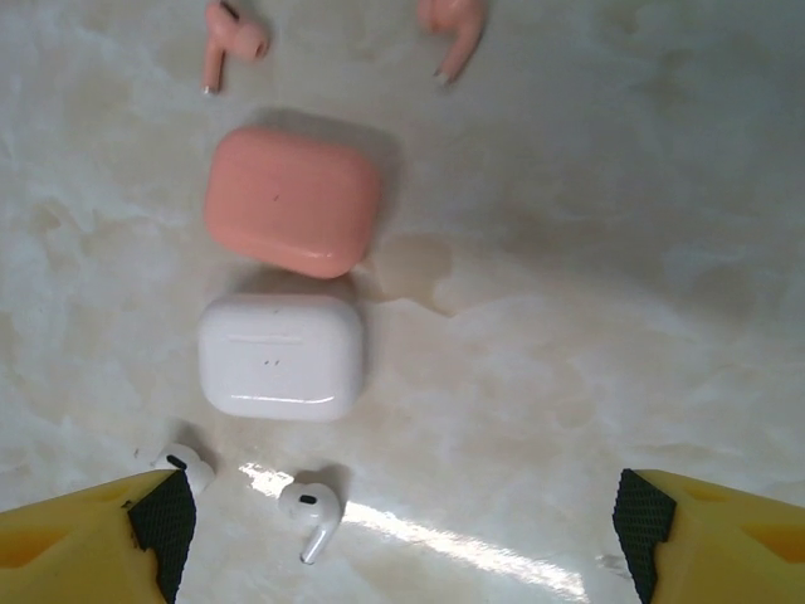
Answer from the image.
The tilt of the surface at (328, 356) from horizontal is 19 degrees.
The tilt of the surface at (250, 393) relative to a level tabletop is 6 degrees.
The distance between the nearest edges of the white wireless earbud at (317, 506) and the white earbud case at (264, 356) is 26 mm.
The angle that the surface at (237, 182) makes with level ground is 5 degrees.
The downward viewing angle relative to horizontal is 80 degrees.
